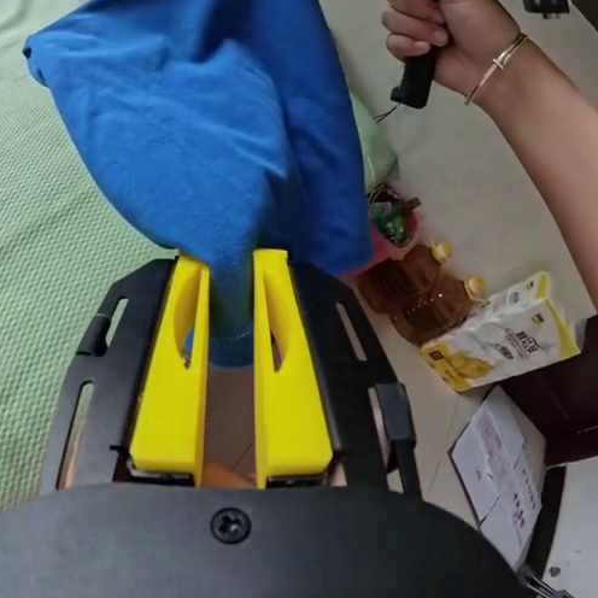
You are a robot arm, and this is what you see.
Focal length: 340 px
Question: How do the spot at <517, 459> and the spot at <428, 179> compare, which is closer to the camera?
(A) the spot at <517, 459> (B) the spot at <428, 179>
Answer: B

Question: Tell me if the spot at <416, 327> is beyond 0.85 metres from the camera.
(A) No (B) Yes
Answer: B

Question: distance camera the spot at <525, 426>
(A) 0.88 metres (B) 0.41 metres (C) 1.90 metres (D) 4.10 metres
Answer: C

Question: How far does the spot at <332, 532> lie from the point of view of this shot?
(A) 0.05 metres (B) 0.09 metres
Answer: A

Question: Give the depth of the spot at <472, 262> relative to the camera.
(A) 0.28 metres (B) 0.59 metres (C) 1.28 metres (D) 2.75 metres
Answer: C

